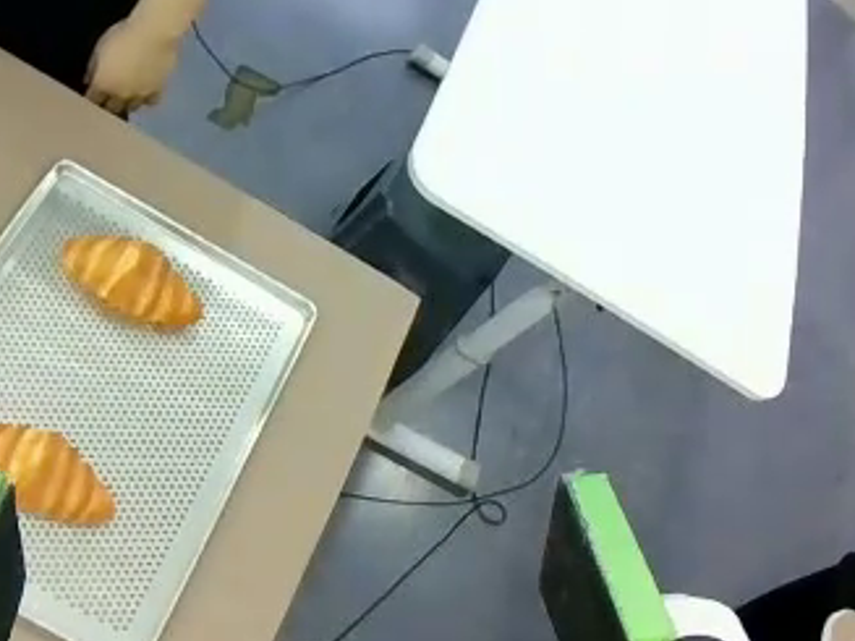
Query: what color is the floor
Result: The floor is a bluish grey.
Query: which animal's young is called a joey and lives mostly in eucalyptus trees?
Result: That's the koala.
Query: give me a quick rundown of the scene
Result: A perforated metal tray with two croissants sits on a brown table at the left, and a white table is at the upper right. Dark cables run across the floor between them, near a dark bin-like object. A person's hand is visible at the top left, and dark gripper fingers with green edges show at the bottom.
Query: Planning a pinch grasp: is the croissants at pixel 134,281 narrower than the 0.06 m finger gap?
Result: No.
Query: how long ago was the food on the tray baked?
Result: Can't tell from a photo.
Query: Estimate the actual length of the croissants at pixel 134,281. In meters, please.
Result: Around 0.128 m.
